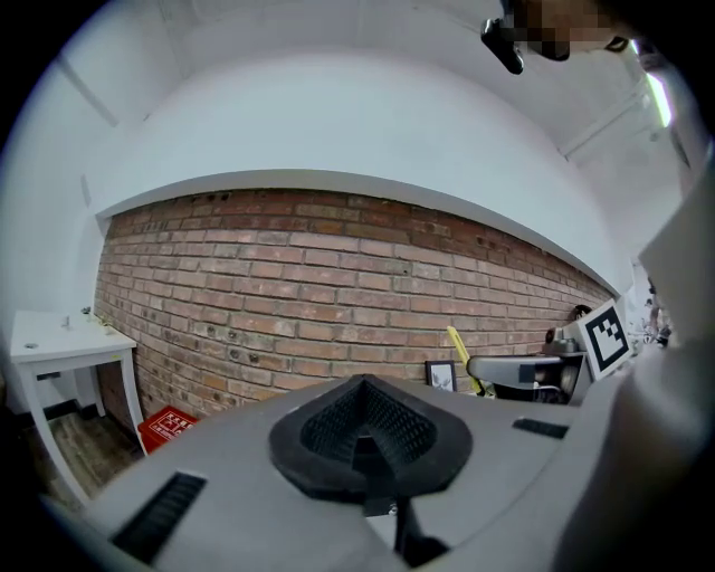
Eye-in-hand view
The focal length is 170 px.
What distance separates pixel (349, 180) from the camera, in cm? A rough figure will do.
47 cm
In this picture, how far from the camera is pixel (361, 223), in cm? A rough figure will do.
57 cm
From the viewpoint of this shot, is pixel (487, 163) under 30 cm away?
no
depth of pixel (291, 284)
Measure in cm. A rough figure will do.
52 cm
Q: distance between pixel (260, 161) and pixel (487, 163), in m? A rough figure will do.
0.86 m
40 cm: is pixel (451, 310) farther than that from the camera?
yes
